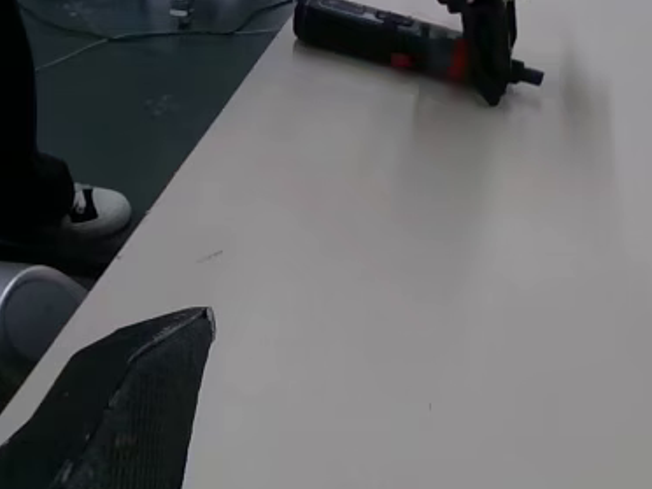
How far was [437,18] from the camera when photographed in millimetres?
524

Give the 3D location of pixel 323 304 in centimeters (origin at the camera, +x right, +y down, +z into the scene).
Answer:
(-0.1, 2.9, 33.6)

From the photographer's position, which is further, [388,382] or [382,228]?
[382,228]

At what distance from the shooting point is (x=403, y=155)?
419 millimetres

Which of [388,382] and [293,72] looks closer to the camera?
[388,382]

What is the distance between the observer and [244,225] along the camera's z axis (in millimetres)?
371

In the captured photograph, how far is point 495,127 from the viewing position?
0.441 m

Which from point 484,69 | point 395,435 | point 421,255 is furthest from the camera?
point 484,69

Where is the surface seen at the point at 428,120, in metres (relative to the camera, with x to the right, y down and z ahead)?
(0.066, -0.080, 0.443)

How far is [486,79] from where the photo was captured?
45.0 centimetres

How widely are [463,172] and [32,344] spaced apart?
0.285 meters

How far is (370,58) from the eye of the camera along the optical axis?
482 millimetres

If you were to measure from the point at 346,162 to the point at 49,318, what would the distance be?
0.705 ft

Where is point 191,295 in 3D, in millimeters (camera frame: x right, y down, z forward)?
(-64, 25, 337)

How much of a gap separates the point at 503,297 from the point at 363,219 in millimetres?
87

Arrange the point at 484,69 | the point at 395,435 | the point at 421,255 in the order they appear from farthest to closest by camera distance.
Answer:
the point at 484,69 → the point at 421,255 → the point at 395,435

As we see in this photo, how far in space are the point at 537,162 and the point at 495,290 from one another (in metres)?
0.114

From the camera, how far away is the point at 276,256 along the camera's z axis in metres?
0.357

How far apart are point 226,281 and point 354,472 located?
0.117 metres

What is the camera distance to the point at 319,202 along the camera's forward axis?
0.387 meters

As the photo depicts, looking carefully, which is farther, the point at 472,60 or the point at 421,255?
the point at 472,60

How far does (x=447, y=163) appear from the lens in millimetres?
415

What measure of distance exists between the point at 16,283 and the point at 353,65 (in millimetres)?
259
